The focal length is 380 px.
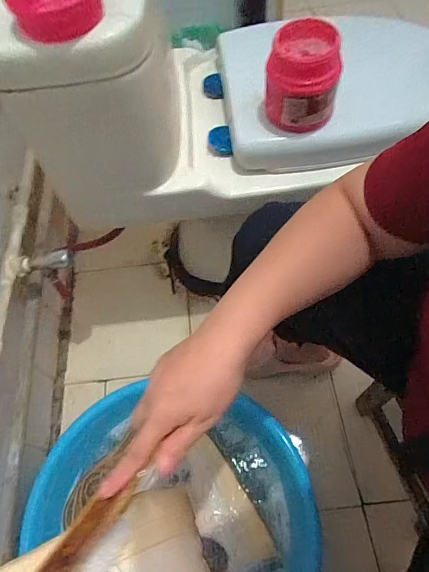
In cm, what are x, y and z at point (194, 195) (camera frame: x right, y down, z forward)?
(-3.0, -13.8, 58.0)

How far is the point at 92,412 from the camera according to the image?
69.2 centimetres

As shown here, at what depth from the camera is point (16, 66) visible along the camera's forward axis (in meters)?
0.397

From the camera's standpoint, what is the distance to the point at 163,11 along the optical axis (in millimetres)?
813

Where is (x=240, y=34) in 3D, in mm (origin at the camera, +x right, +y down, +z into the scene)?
(48, -468, 709)

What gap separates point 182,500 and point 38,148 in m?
0.447

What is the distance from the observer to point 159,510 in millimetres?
310

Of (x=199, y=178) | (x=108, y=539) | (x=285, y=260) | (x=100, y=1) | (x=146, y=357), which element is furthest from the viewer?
(x=146, y=357)

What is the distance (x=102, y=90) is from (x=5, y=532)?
2.061 feet

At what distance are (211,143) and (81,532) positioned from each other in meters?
0.546

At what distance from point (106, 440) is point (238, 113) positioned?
0.636 m

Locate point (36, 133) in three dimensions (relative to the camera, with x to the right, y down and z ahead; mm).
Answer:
(-221, -189, 472)

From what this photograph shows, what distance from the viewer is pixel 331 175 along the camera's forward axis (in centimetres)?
59.7

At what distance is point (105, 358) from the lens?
0.896 meters

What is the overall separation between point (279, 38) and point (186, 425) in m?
0.485

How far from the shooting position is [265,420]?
0.706m

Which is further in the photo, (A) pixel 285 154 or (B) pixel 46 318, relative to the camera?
(B) pixel 46 318

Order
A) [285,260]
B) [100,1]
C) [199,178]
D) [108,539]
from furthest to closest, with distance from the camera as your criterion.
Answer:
[199,178]
[100,1]
[285,260]
[108,539]

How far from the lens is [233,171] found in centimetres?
61.1

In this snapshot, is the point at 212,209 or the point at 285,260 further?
the point at 212,209

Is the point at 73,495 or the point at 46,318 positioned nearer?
the point at 73,495

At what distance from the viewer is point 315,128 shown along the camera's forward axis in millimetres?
554

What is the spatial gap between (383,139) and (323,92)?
147mm
